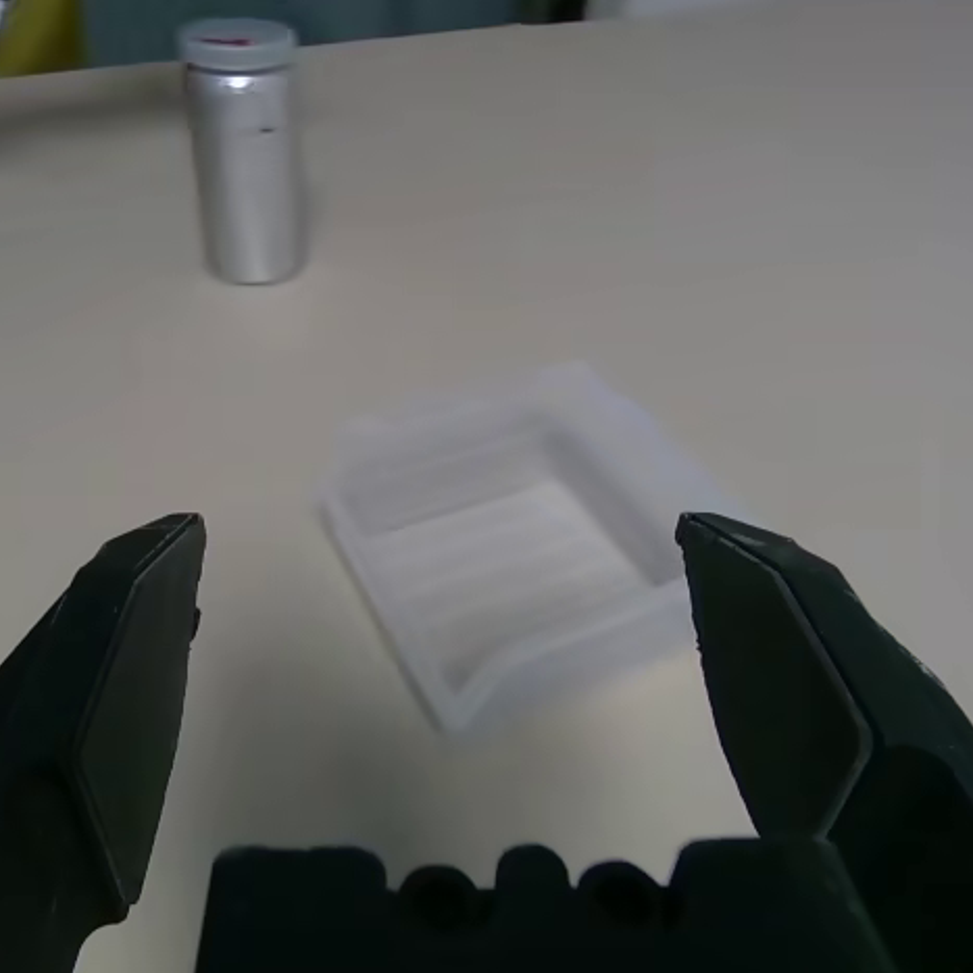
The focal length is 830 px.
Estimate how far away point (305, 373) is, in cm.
32.5
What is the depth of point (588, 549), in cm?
25.9
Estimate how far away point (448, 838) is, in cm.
19.7
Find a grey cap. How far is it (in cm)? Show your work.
Position in the image: (223, 46)
Edge pixels: (180, 45), (294, 45)
Span in the image = 294 - 180 = 114 px
Physical span: about 4.5 cm
Depth = focal length * physical span / span in the image = 830 * 4.5 / 114 = 32.8 cm
